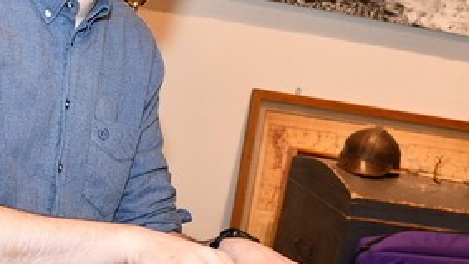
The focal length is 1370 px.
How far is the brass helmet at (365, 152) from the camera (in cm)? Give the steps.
Endpoints: (338, 156), (401, 156)
Physical size ≈ 19.8 cm
Apparent size = 401 - 338 = 63 px
Depth = focal length · physical size / apparent size = 1370 · 19.8 / 63 = 430.6 cm
